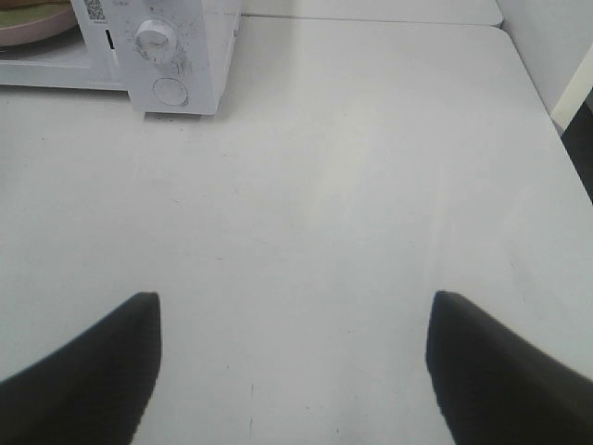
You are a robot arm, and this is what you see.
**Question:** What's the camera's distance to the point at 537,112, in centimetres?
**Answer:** 56.3

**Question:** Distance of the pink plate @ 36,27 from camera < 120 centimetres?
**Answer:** yes

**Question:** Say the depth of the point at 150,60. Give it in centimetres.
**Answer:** 44.4

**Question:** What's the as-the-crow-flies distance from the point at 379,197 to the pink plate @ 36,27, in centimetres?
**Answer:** 40.9

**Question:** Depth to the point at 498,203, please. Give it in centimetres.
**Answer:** 46.6

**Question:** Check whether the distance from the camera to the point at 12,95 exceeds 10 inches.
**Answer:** yes

